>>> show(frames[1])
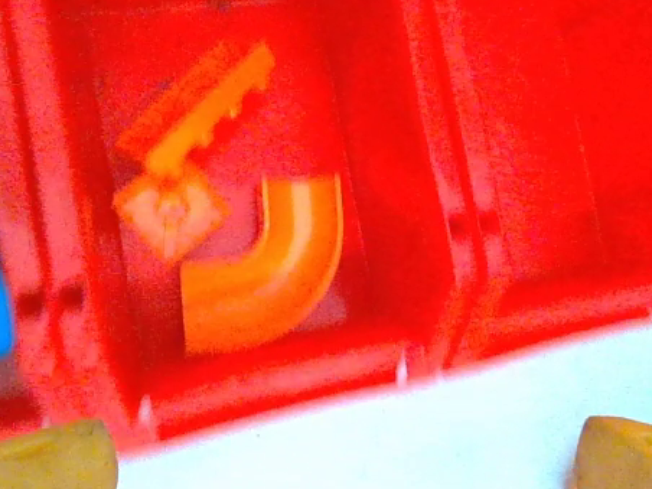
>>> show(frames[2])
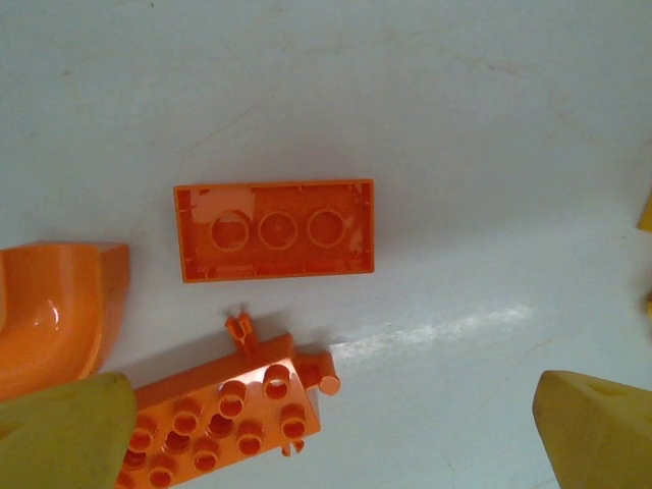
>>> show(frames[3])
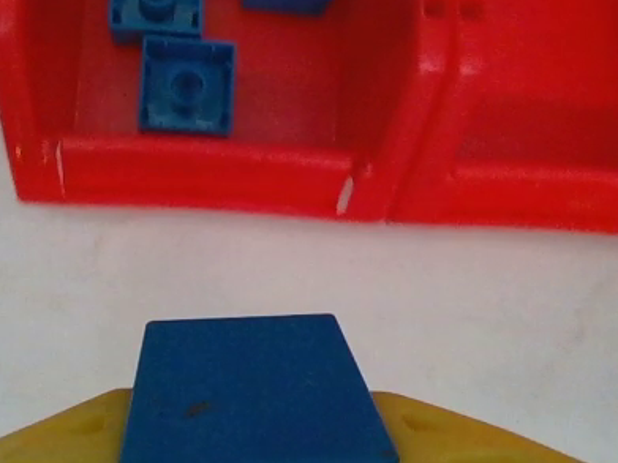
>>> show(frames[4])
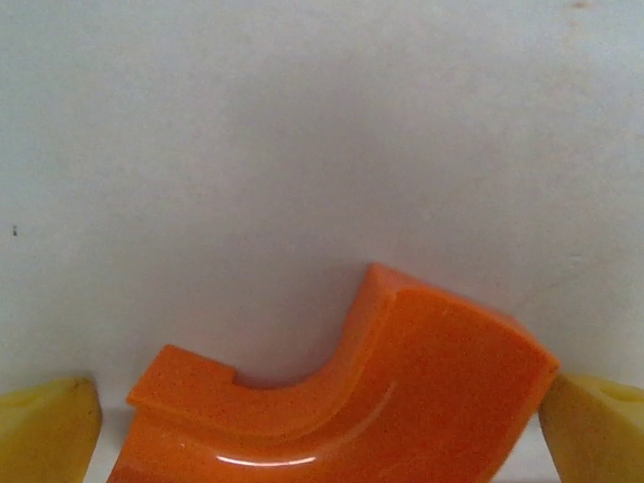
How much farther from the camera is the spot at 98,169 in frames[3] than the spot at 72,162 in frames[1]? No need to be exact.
3 cm
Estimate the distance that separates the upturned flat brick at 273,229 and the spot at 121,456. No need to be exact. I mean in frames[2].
7 cm
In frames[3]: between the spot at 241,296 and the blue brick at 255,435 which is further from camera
The spot at 241,296
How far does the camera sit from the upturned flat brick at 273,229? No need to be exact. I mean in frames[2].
13 cm
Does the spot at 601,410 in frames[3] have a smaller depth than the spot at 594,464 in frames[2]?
No
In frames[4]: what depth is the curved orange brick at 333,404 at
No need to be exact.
8 cm
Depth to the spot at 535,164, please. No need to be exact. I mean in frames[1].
27 cm
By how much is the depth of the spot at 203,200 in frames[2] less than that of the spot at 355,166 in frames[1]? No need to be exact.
11 cm
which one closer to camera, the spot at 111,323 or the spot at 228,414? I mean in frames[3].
The spot at 228,414
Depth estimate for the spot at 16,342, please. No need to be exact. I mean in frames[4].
9 cm
